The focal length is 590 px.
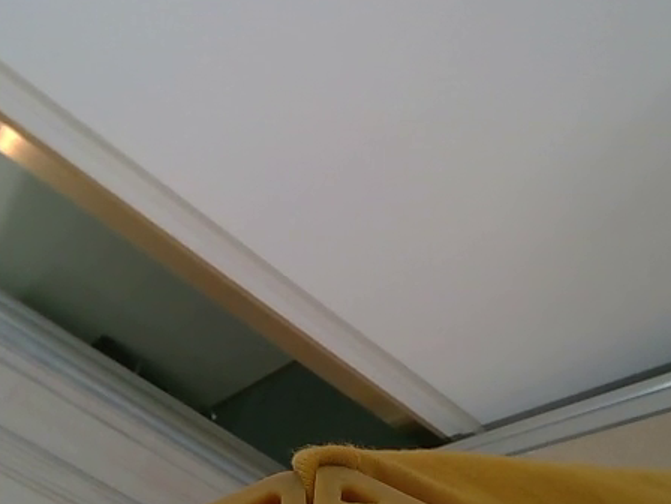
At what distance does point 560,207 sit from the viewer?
56.1cm

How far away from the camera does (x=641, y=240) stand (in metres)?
0.563

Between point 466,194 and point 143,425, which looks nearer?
point 466,194

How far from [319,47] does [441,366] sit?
0.439 m

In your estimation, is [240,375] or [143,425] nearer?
[143,425]

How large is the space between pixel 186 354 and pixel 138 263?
29.39 inches

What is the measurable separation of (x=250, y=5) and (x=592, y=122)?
300 millimetres

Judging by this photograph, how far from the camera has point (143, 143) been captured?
633 mm

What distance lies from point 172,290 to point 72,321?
2.952 feet

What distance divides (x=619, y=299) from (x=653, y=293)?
0.032 metres

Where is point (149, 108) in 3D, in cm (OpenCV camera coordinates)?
(-19.0, -14.5, 60.0)

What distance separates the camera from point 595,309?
634 millimetres

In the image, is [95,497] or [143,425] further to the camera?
[143,425]

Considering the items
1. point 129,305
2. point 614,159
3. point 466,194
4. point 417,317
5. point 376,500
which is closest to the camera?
point 376,500

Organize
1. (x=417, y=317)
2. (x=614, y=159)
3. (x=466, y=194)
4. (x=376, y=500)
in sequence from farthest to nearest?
(x=417, y=317), (x=466, y=194), (x=614, y=159), (x=376, y=500)

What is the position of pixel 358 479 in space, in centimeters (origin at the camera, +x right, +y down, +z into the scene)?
(0.3, 3.3, 8.5)

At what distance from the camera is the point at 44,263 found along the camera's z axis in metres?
3.323

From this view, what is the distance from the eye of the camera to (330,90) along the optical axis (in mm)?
538

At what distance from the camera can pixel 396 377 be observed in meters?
0.802

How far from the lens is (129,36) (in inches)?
21.68

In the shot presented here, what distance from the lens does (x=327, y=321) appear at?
0.764 m

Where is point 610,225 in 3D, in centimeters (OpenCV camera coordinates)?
(25.6, -2.4, 56.1)

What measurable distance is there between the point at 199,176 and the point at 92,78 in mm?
144
